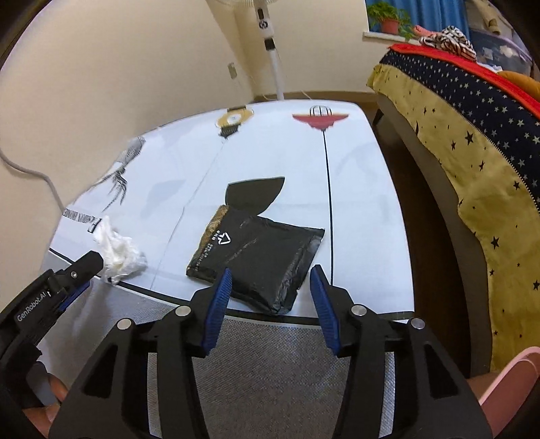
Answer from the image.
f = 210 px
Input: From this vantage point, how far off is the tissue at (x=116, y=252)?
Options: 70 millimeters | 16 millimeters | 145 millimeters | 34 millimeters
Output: 145 millimeters
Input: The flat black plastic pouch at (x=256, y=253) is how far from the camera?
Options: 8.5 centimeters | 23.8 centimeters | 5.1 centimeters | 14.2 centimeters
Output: 14.2 centimeters
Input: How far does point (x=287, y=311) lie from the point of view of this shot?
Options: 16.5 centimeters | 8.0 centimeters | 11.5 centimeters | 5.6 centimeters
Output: 11.5 centimeters
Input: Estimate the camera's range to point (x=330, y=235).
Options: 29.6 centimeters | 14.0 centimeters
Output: 14.0 centimeters
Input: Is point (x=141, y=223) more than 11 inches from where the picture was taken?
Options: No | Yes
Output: No
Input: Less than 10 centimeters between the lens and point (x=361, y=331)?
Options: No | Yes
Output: Yes
